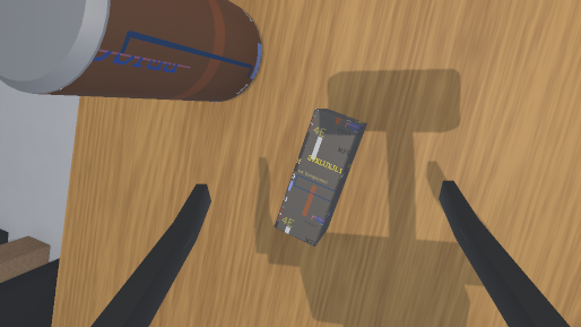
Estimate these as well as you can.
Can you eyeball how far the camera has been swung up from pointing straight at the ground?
22 degrees

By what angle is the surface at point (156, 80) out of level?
90 degrees

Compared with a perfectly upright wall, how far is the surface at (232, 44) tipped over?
0 degrees

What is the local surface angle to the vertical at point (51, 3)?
90 degrees

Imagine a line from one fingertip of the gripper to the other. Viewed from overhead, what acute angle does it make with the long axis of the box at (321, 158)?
69 degrees

